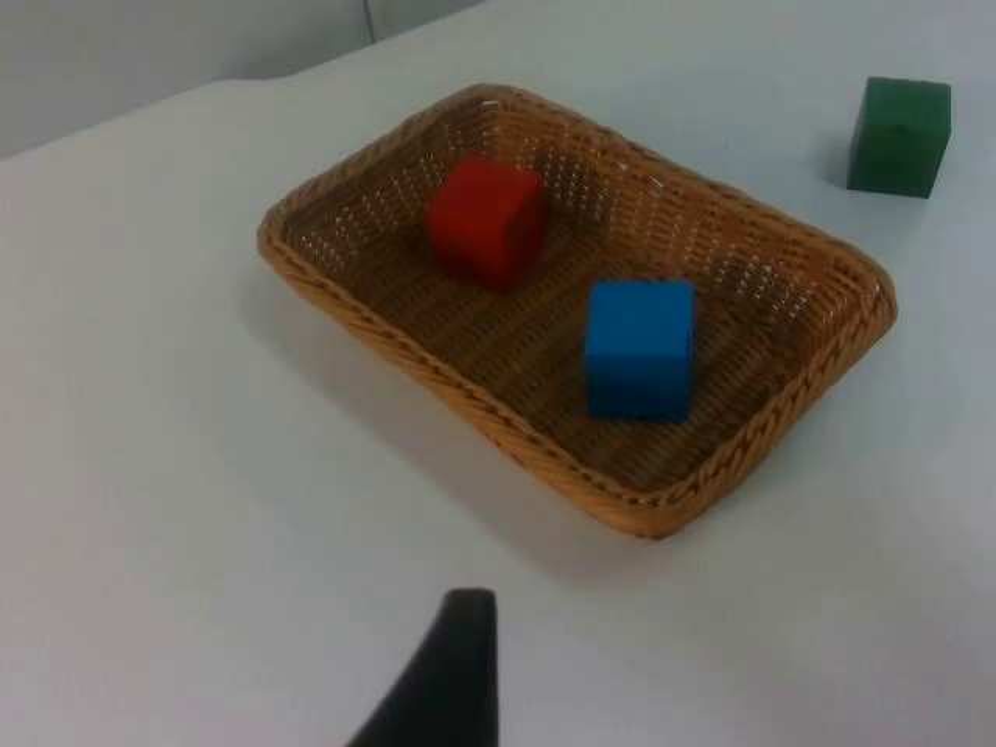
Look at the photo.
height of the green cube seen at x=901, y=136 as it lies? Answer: Approximately 5.2 cm.
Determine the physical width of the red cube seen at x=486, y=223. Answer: Approximately 7.3 cm.
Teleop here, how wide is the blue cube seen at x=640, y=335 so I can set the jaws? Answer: Approximately 4.9 cm.
